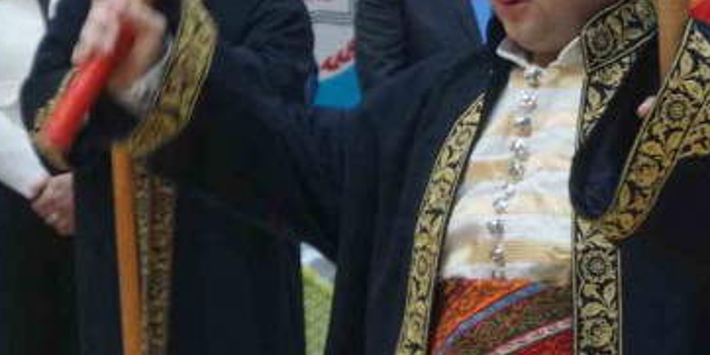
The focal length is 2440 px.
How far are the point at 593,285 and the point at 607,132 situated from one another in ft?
0.97

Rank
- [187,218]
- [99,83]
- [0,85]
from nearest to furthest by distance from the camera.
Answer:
[99,83] → [187,218] → [0,85]

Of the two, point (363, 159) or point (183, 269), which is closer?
point (363, 159)

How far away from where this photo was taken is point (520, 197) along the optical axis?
3.12 m

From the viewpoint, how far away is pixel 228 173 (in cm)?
320

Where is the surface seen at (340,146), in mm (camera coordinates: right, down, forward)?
(-20, -42, 3293)

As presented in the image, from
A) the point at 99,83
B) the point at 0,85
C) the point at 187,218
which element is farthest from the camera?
the point at 0,85

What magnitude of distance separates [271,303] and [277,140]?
1927mm

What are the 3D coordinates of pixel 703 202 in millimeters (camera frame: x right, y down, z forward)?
(383, 28, 2671)

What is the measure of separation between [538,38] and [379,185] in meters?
0.30

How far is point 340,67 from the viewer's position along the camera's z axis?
7367 millimetres

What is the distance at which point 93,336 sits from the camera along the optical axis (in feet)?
17.0

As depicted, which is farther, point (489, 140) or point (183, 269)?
point (183, 269)

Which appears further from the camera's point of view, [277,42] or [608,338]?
[277,42]

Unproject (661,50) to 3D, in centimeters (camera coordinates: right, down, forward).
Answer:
(34, -14, 267)

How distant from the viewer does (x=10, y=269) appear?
19.5ft

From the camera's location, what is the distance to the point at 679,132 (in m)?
2.65

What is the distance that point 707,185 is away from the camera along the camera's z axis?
2.66 m

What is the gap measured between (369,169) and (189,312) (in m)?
1.88

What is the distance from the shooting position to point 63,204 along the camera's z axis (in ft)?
18.8

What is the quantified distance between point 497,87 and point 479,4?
11.3ft

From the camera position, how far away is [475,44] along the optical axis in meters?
5.96

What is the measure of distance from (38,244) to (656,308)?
3151 millimetres
